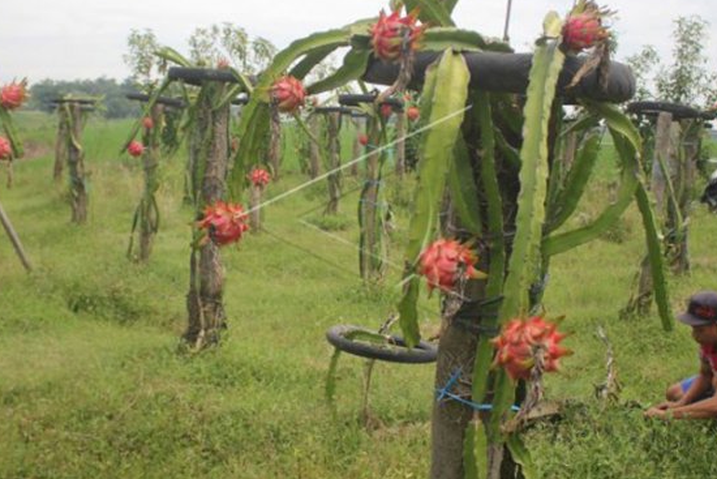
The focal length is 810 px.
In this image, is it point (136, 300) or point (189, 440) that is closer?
point (189, 440)

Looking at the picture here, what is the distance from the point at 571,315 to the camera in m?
7.06

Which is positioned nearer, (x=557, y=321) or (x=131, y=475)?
(x=557, y=321)

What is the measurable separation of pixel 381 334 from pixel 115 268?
5.14 metres

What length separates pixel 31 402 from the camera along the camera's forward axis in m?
4.54

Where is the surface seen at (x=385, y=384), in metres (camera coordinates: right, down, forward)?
(0.17, 0.93, 5.23)

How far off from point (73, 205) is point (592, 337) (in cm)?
712

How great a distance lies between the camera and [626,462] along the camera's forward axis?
3665 millimetres

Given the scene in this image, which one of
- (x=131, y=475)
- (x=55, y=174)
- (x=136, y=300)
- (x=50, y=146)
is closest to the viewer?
(x=131, y=475)

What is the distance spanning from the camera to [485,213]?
2.00 meters

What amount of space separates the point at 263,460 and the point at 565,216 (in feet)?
7.89

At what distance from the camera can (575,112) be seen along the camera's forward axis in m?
2.51

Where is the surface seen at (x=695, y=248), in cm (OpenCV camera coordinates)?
(420, 11, 1014)

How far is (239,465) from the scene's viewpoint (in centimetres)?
386

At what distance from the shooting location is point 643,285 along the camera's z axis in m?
6.71

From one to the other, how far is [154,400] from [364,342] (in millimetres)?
1607

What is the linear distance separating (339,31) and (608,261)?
8204 millimetres

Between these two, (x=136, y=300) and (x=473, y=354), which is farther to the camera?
(x=136, y=300)

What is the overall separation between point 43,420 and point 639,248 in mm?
7811

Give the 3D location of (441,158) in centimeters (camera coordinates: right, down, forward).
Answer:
(17, -16, 163)

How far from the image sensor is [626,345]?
6.10m

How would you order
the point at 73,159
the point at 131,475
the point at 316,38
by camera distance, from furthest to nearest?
1. the point at 73,159
2. the point at 131,475
3. the point at 316,38

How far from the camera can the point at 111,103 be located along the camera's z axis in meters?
49.4
